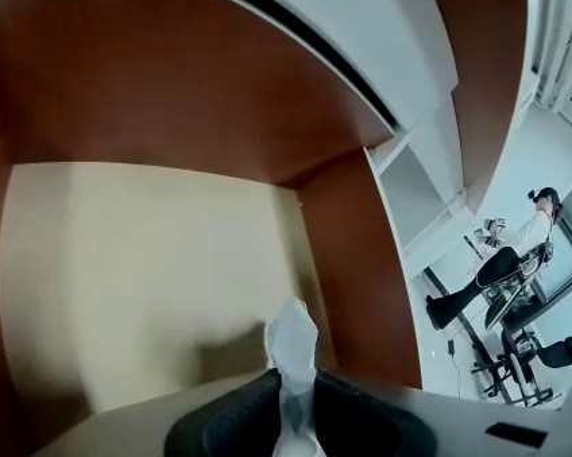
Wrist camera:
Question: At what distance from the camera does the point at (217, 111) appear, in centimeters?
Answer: 12.4 cm

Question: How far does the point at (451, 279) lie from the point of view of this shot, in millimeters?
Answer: 2113 mm

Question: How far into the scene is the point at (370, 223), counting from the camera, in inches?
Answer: 7.2 in

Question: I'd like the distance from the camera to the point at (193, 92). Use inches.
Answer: 4.1 in

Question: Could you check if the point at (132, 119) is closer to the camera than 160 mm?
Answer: yes

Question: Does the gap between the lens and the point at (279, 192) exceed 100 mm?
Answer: yes

